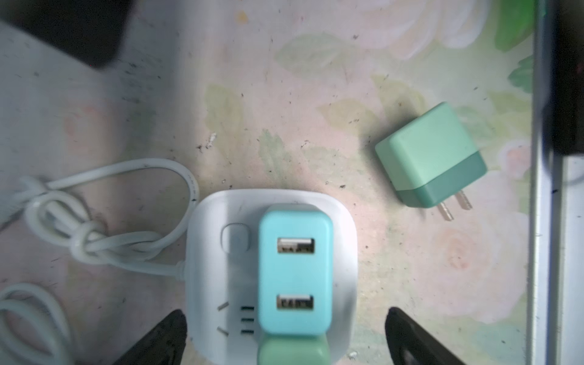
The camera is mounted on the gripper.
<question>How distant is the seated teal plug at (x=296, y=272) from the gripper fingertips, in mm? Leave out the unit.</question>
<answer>39</answer>
